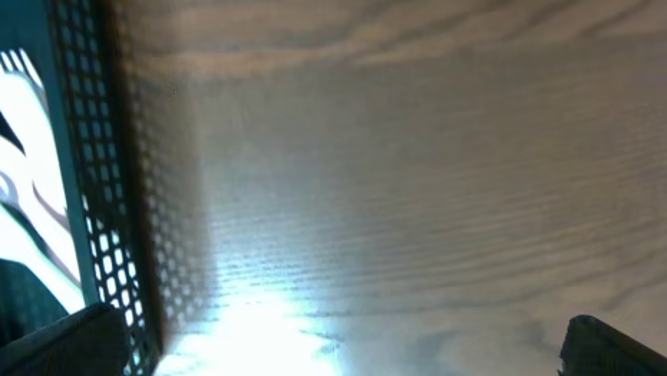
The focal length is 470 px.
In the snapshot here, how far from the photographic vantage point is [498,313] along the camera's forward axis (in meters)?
0.308

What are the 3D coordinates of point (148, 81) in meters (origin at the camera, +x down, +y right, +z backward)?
(-0.068, -0.117, -0.293)

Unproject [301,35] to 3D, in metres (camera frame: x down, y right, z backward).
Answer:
(-0.095, -0.020, -0.288)

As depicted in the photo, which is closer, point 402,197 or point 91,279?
point 91,279

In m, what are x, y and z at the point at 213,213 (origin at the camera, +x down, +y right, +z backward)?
(0.016, -0.078, -0.304)

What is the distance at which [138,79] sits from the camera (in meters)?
0.294

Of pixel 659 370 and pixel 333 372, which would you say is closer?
pixel 659 370

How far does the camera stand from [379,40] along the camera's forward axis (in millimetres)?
287

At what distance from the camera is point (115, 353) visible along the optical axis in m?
0.097

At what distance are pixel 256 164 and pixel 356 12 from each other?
114mm

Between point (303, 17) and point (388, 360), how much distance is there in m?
0.230

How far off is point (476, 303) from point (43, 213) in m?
0.280

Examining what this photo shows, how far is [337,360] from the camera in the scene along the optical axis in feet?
1.036

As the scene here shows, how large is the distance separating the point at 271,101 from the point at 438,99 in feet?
0.344

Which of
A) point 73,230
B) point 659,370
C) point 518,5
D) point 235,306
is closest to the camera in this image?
point 659,370

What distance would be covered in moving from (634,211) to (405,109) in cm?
16.3

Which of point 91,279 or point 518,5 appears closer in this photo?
point 91,279

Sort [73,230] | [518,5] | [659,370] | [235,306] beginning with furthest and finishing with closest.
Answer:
1. [235,306]
2. [518,5]
3. [73,230]
4. [659,370]

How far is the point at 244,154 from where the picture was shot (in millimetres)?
299

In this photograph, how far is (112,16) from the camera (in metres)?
0.288

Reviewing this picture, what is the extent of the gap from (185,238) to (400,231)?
5.54 inches

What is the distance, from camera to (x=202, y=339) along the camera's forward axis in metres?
0.316

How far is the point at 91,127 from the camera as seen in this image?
0.246 meters
